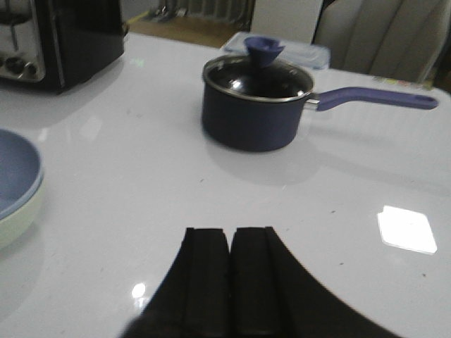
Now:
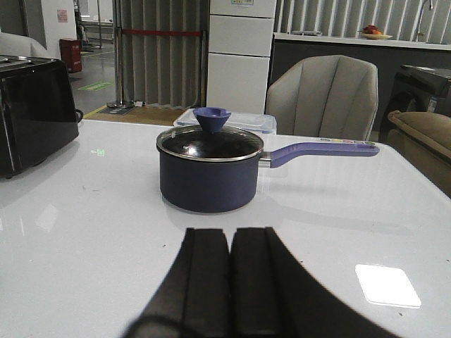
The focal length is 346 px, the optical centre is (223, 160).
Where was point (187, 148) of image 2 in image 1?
[232, 83]
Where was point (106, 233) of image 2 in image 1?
[149, 160]
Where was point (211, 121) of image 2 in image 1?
[262, 54]
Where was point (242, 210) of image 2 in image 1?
[280, 152]
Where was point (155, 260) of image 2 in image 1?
[193, 192]
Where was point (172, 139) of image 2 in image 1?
[219, 71]
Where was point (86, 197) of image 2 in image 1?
[130, 121]
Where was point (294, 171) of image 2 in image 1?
[339, 114]
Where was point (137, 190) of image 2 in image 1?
[178, 118]
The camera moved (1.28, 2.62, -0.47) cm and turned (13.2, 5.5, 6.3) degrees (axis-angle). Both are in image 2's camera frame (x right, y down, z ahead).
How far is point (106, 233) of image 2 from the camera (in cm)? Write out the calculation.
In image 1: (149, 160)
Lens distortion: small
Corrected for the turn = (149, 160) rotated by (-13.2, -5.5, -6.3) degrees = (116, 253)
Parallax in y = 253 - 233 = 20 px
Pixels from centre = 253 - 160 = 93 px
Depth = (focal length * move down - pixels from centre * move ahead) / parallax = (346 * 2.62 - 93 * (-0.47)) / 20 = (906.52 - (-43.71)) / 20 = 950.23 / 20 = 47.5 cm
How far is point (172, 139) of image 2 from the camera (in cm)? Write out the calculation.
In image 1: (219, 71)
Lens distortion: small
Corrected for the turn = (219, 71) rotated by (-13.2, -5.5, -6.3) degrees = (181, 155)
Parallax in y = 155 - 139 = 16 px
Pixels from centre = 155 - 160 = -5 px
Depth = (focal length * move down - pixels from centre * move ahead) / parallax = (346 * 2.62 - (-5) * (-0.47)) / 16 = (906.52 - 2.35) / 16 = 904.17 / 16 = 56.5 cm
